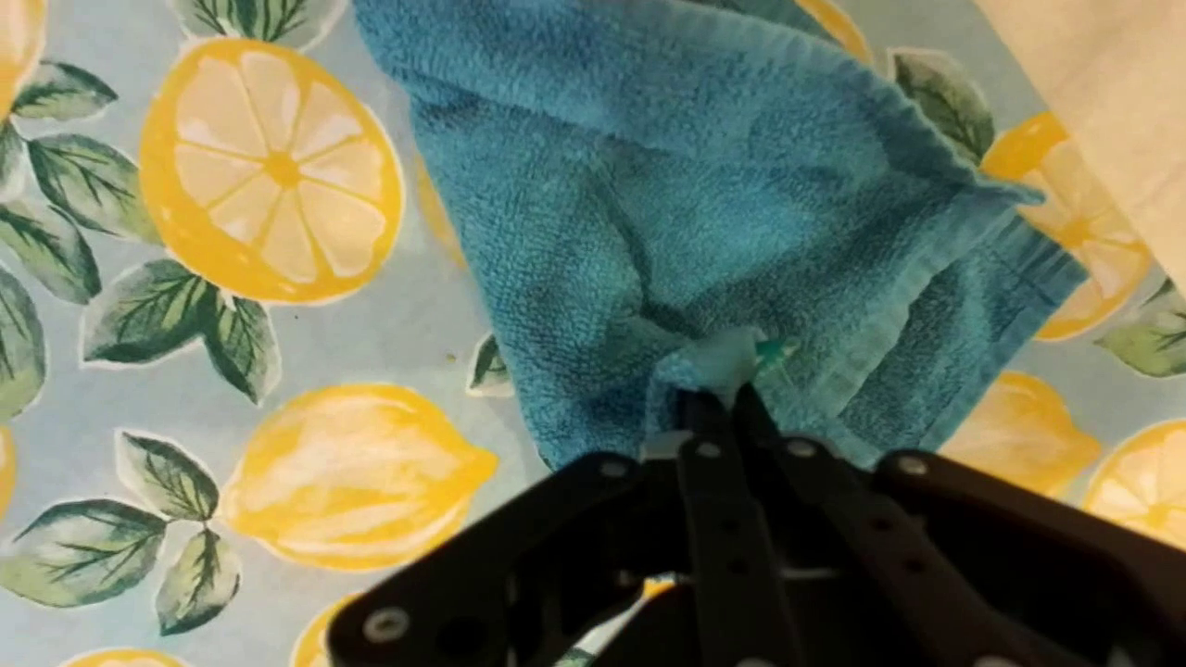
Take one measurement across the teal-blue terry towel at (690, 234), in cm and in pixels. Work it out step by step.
True size ≈ 18.9 cm
Opposite edges: (458, 234), (1042, 234)
Apparent size = 1042 - 458 = 584 px
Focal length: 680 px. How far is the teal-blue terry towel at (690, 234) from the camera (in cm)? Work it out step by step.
Distance from the camera = focal length · true size / apparent size = 680 · 18.9 / 584 = 22.0 cm
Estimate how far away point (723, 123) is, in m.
0.19
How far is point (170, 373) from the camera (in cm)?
21.8
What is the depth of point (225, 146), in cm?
20.5
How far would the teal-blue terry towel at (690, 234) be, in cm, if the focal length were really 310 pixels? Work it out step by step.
Distance from the camera = focal length · true size / apparent size = 310 · 18.9 / 584 = 10.0 cm
